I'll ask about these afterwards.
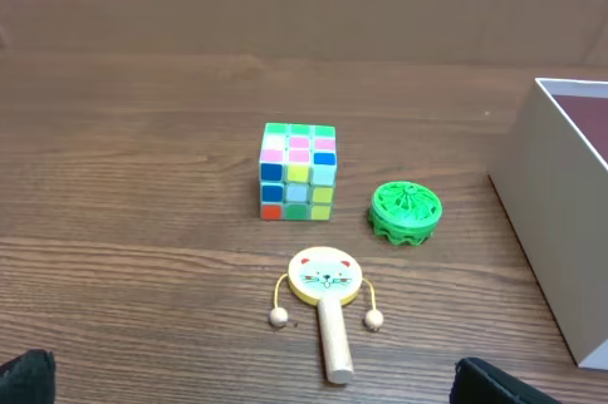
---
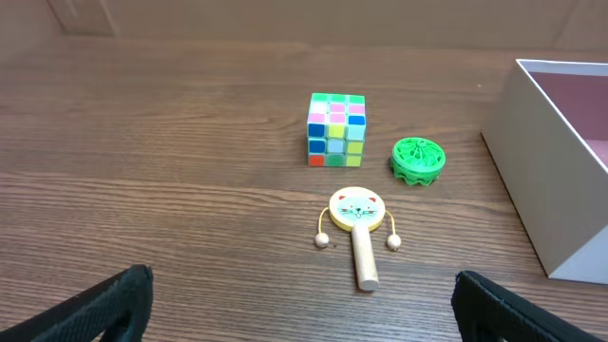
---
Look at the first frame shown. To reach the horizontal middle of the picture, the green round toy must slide left.
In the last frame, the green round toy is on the right.
